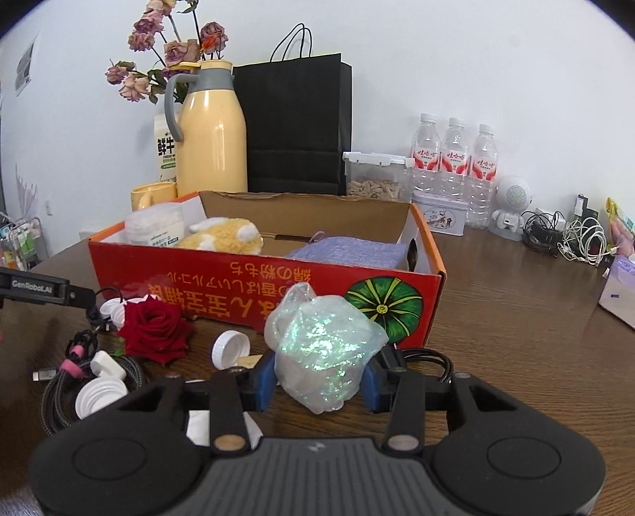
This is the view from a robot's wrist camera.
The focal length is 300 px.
Pushing the crumpled iridescent plastic bag seen at <321, 348> to the folded lilac cloth seen at <353, 249> moves it, in depth from the camera, farther
Relative to the yellow plush toy seen at <225, 238>, the crumpled iridescent plastic bag seen at <321, 348> in camera depth is closer.
For the crumpled iridescent plastic bag seen at <321, 348> to get to the yellow plush toy seen at <225, 238>, it must be dragged across the image to the left.
direction to move the yellow plush toy seen at <225, 238> to reach the folded lilac cloth seen at <353, 249>, left or right: right
The folded lilac cloth seen at <353, 249> is the target; the vertical direction the crumpled iridescent plastic bag seen at <321, 348> needs to travel in the image is up.
The vertical direction in the picture that takes the yellow plush toy seen at <225, 238> to the crumpled iridescent plastic bag seen at <321, 348> is down.
